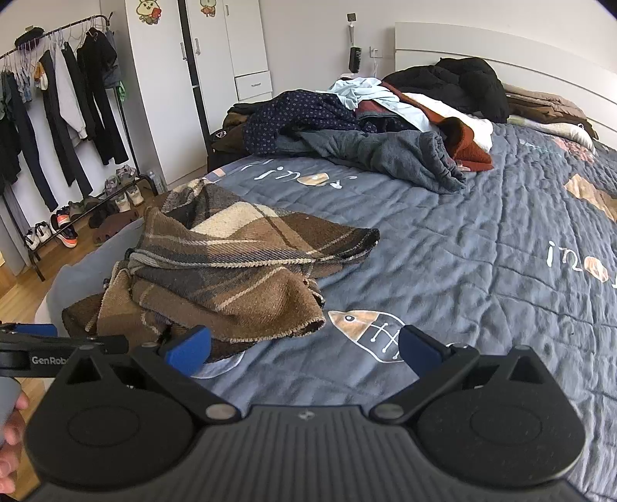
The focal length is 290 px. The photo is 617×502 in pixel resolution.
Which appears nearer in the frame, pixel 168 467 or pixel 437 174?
pixel 168 467

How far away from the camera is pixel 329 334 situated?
265 millimetres

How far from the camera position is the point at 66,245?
1343mm

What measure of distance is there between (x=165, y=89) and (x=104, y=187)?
0.821 metres

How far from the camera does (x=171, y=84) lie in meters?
1.432

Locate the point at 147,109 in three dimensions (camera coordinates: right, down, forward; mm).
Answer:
(-978, -929, 1389)

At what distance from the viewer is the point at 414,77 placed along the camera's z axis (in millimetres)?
1146

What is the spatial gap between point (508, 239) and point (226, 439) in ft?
1.497

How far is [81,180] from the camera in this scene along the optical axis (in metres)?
1.247

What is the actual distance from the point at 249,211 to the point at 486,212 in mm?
385

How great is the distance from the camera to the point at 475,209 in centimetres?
42.3

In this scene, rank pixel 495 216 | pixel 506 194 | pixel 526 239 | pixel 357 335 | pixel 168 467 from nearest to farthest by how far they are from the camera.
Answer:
pixel 168 467 → pixel 357 335 → pixel 526 239 → pixel 495 216 → pixel 506 194

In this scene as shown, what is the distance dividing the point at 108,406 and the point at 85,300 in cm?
30.2

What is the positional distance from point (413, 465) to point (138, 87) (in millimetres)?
1949

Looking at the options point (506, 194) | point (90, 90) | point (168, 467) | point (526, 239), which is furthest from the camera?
point (90, 90)

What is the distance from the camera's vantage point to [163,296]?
24.8cm

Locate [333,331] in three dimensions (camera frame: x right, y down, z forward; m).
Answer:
(0.027, 0.069, 0.268)

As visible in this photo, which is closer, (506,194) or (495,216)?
(495,216)

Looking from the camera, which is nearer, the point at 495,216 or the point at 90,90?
the point at 495,216

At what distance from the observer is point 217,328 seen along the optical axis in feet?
0.788

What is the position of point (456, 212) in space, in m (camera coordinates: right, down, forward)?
(0.250, -0.077, 0.420)

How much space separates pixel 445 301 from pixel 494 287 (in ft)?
0.253

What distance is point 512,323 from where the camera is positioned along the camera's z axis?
0.249m
